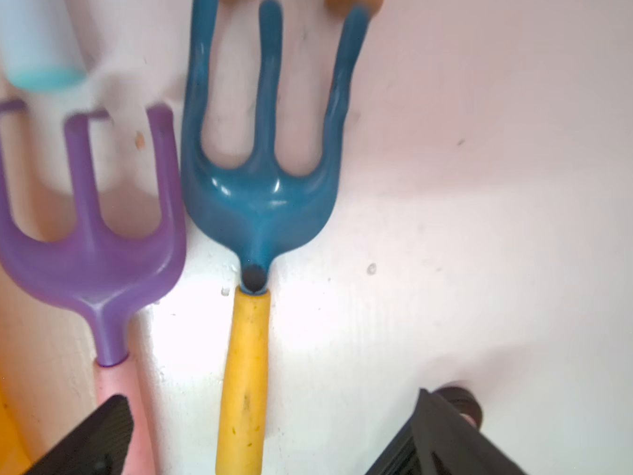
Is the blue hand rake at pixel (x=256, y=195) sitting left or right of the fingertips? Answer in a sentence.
For the blue hand rake at pixel (x=256, y=195), it's left.

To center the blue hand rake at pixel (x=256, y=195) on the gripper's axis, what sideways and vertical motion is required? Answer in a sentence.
To center the blue hand rake at pixel (x=256, y=195) on the tool axis, the gripper moves 1.1 cm to the left and 4.3 cm up.

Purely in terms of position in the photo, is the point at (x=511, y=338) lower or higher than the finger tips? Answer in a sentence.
The point at (x=511, y=338) is higher in the photo.

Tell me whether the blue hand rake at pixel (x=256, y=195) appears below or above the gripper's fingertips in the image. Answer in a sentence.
The blue hand rake at pixel (x=256, y=195) appears above the gripper's fingertips in the image.

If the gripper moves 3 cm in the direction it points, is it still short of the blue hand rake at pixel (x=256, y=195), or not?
yes

